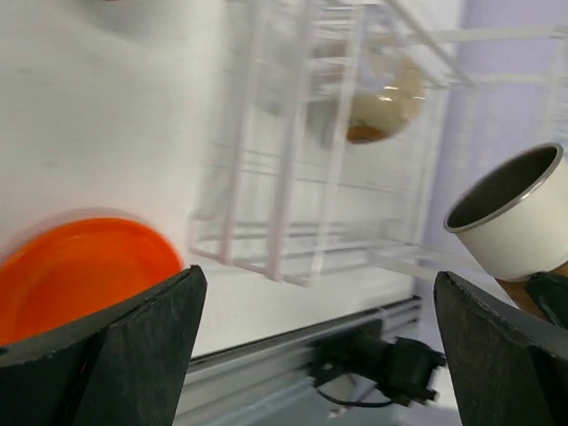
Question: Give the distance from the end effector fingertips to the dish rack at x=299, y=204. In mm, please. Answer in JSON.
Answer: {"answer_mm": 347}

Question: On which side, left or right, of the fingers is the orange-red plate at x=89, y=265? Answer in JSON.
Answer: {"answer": "left"}

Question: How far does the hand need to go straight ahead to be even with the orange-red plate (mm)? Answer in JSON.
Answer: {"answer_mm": 82}

